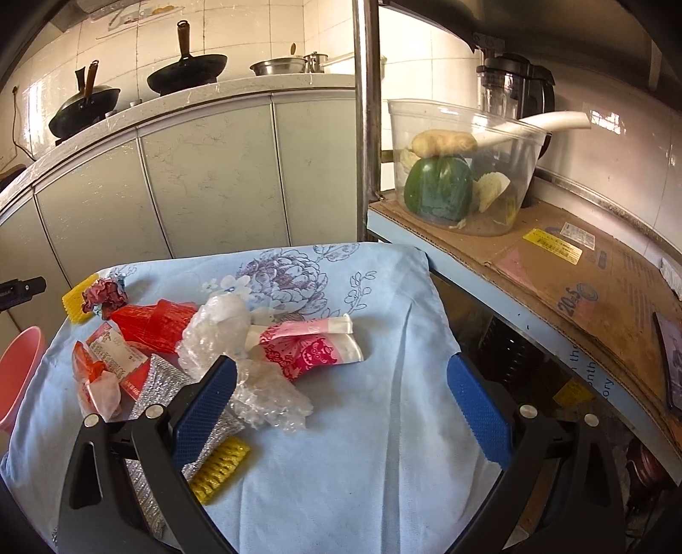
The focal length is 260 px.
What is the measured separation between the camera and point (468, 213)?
0.295 meters

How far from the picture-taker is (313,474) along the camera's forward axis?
5.31 inches

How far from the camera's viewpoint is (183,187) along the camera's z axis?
1.973 feet

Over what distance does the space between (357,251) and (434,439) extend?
8.79 inches

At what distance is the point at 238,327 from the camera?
0.625 feet

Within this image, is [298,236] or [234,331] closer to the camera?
[234,331]

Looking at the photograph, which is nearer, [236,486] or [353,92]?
[236,486]

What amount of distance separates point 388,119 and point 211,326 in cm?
35.6

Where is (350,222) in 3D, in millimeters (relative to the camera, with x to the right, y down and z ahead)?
(30, -231, 1003)

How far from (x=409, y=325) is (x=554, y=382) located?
0.520m

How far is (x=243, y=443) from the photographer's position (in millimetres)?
146

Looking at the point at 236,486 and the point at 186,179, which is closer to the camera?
the point at 236,486

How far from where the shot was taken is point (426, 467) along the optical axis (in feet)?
0.433

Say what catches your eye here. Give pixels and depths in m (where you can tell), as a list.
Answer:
- orange packet (93, 370)
- silver wrapper (157, 384): 0.150 m
- red bag (157, 325): 0.186 m
- pink printed bag (313, 347): 0.201 m
- yellow foam net (219, 468)

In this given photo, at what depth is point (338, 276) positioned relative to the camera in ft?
0.958

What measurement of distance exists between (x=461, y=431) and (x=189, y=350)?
192 millimetres

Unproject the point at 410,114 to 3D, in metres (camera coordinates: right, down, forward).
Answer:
(0.076, -0.187, 0.243)

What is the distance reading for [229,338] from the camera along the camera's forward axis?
0.174 metres
